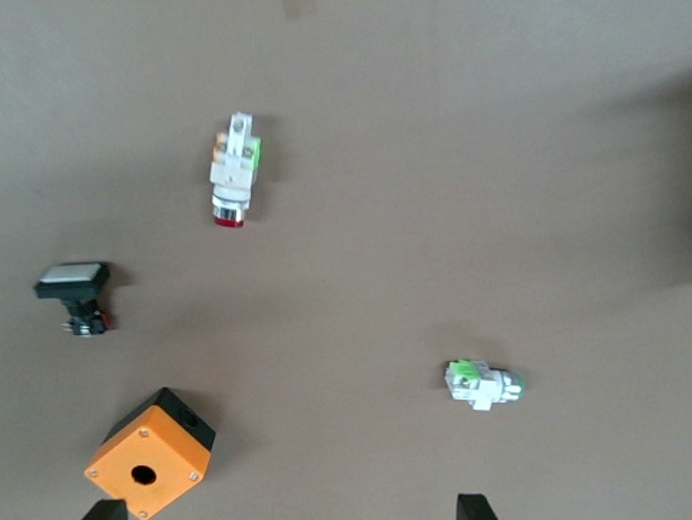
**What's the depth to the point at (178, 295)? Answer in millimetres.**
469 millimetres

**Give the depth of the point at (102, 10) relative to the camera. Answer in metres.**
0.400 metres

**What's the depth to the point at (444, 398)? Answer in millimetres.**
510 millimetres

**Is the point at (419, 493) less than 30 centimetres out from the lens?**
no

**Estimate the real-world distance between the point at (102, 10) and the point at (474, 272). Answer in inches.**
13.6 inches

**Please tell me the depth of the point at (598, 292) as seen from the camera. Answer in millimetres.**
482 millimetres

